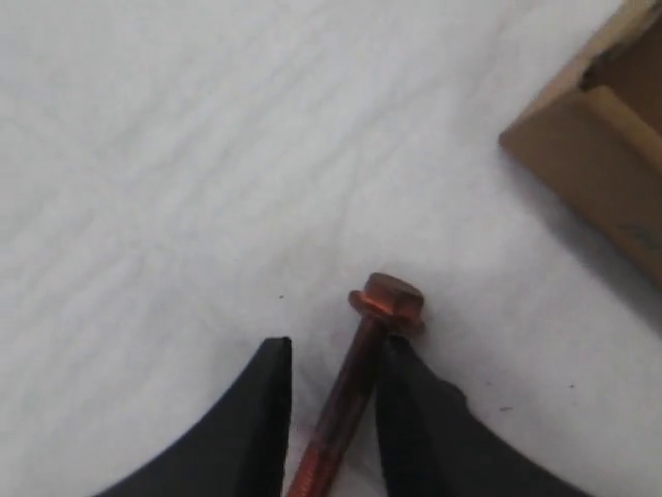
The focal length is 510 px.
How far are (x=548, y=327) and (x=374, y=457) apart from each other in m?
0.054

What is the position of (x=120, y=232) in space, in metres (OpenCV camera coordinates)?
(-0.055, 0.002, 0.130)

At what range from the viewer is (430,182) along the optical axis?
126 millimetres

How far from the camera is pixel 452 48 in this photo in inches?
4.91

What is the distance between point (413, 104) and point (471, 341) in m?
0.061

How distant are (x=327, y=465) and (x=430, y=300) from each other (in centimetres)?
4.7

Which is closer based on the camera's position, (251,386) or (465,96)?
(251,386)

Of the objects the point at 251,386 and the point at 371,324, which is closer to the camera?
the point at 251,386

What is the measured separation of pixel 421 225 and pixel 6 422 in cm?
11.9

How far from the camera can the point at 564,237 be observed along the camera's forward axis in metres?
0.125

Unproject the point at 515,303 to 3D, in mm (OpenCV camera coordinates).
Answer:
(45, 19, 126)

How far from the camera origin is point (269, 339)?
105 millimetres

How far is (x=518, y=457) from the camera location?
7.0cm

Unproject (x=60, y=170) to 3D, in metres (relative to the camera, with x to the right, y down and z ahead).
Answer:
(-0.070, -0.014, 0.130)

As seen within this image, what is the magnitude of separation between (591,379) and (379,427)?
0.057 meters

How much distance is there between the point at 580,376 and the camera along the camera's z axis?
0.126 m

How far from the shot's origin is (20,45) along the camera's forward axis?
13.0 cm

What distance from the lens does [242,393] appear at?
0.275 ft

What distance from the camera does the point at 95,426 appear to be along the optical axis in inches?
5.20
